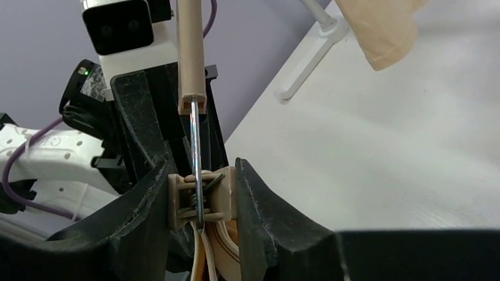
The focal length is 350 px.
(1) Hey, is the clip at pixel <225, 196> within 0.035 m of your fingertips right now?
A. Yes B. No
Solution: A.
